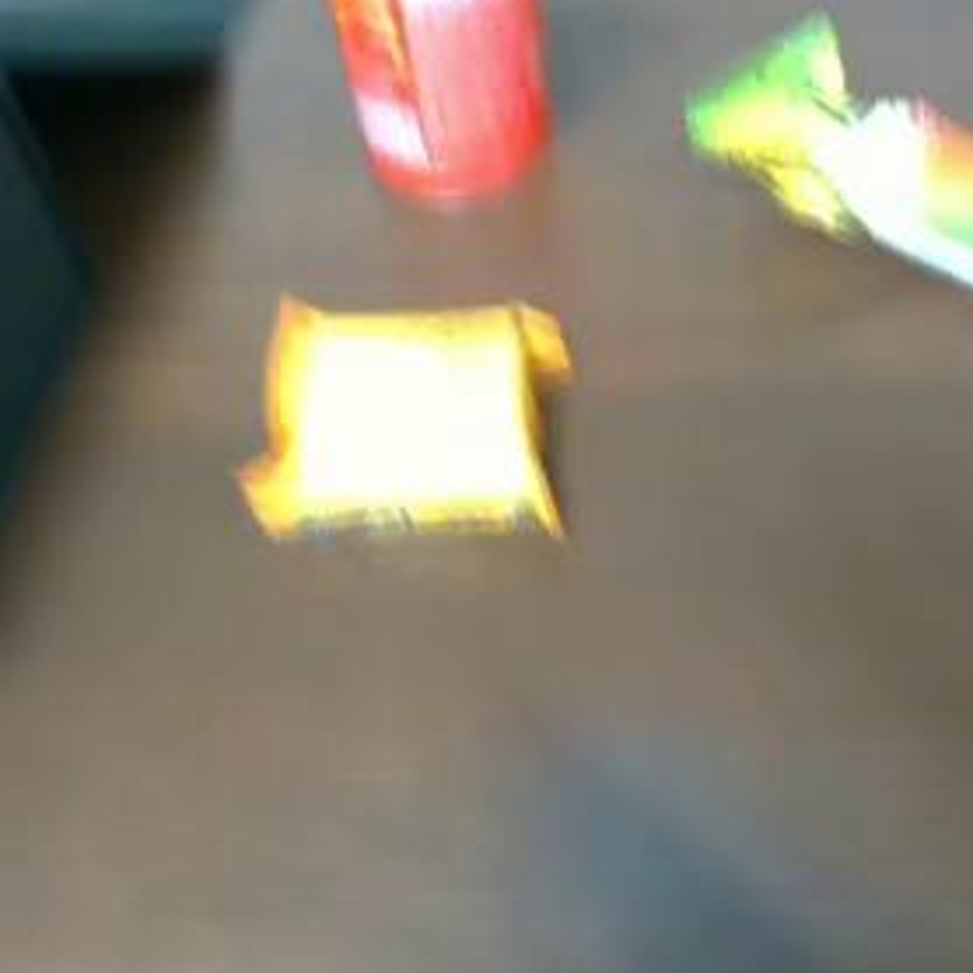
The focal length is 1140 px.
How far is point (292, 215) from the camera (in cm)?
38.6
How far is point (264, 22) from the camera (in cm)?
47.6
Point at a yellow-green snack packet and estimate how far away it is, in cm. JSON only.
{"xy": [778, 106], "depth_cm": 33.2}
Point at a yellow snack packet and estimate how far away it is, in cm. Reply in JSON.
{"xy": [407, 414], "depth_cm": 28.7}
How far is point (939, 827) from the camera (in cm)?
22.3
